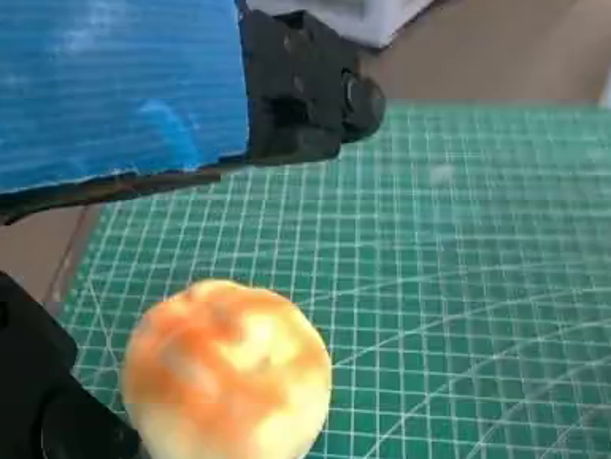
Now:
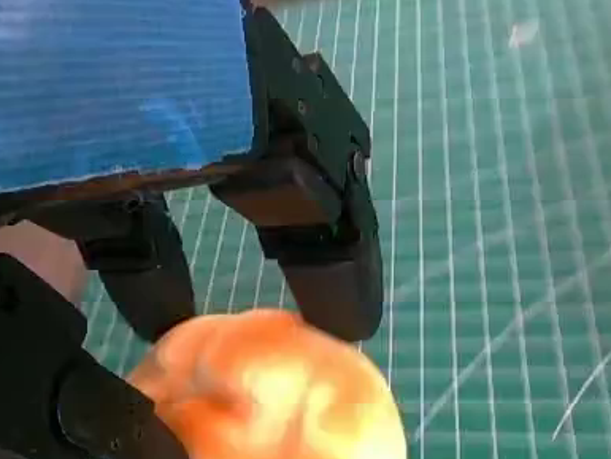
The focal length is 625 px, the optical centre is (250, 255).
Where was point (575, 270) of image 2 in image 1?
[468, 367]
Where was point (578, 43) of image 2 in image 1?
[480, 190]
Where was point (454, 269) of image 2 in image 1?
[380, 354]
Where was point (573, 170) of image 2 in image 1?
[471, 290]
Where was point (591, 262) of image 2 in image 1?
[480, 363]
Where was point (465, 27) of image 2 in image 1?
[397, 157]
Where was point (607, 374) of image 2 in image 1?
[486, 448]
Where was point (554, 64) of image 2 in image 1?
[462, 202]
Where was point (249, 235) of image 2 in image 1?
hidden
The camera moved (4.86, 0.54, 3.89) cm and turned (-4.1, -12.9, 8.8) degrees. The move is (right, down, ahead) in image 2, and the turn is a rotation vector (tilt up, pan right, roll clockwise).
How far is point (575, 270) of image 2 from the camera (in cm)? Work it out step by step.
Match in image 1: (468, 367)
Lens distortion: small
With the camera's turn undone = (468, 367) rotated by (4.1, 12.9, -8.8) degrees = (653, 282)
Parallax in x = 653 - 575 = 78 px
Pixels from centre = 653 - 250 = 403 px
Depth = (focal length * move right - pixels from centre * move ahead) / parallax = (625 * 4.86 - 403 * 3.89) / 78 = (3037.5 - 1567.67) / 78 = 1469.83 / 78 = 18.8 cm
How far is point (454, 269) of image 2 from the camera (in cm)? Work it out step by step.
Match in image 1: (380, 354)
Lens distortion: small
With the camera's turn undone = (380, 354) rotated by (4.1, 12.9, -8.8) degrees = (546, 281)
Parallax in x = 546 - 454 = 92 px
Pixels from centre = 546 - 250 = 296 px
Depth = (focal length * move right - pixels from centre * move ahead) / parallax = (625 * 4.86 - 296 * 3.89) / 92 = (3037.5 - 1151.44) / 92 = 1886.06 / 92 = 20.5 cm
